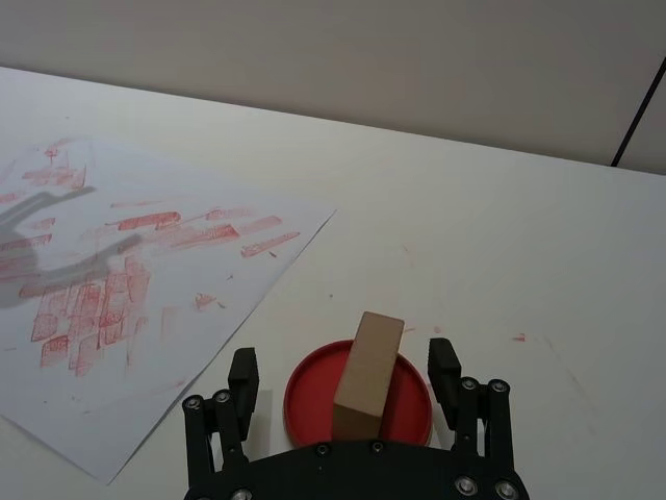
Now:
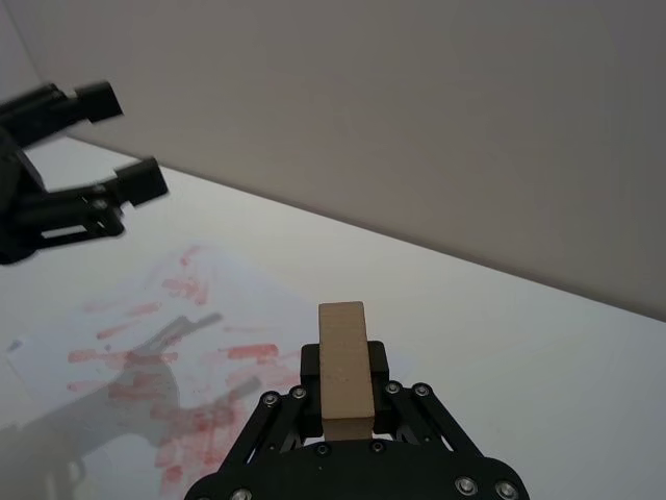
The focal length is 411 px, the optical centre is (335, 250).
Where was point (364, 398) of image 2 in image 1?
moved
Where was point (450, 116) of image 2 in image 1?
out of view
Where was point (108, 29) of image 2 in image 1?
out of view
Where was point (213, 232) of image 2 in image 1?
[88, 125]
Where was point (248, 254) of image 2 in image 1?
[133, 140]
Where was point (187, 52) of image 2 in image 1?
out of view
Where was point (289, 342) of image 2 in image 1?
[193, 207]
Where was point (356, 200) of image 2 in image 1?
[253, 78]
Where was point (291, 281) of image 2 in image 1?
[189, 157]
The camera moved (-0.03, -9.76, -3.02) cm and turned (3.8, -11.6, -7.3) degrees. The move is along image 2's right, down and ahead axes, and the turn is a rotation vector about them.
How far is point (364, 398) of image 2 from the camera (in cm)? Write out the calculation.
Same point in image 1: it moved, so can't triangulate
Depth by eye ≈ 13.9 cm
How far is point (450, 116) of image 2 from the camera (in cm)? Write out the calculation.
Same point in image 1: out of view, so can't triangulate
Depth by eye ≈ 37.5 cm
